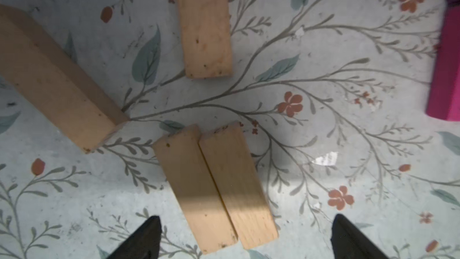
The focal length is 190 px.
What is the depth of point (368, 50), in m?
0.12
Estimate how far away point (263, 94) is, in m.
0.12
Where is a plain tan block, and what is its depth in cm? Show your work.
Position in the image: (176, 149)
Opposite edges: (176, 198), (214, 183)
Apparent size = √((214 - 176)² + (198 - 183)²) = 41 px
Physical size ≈ 2.3 cm
Depth = focal length × physical size / apparent size = 190 × 2.3 / 41 = 10.7 cm
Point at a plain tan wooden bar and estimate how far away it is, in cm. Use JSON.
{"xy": [40, 70], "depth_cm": 9.6}
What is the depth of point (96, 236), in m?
0.13
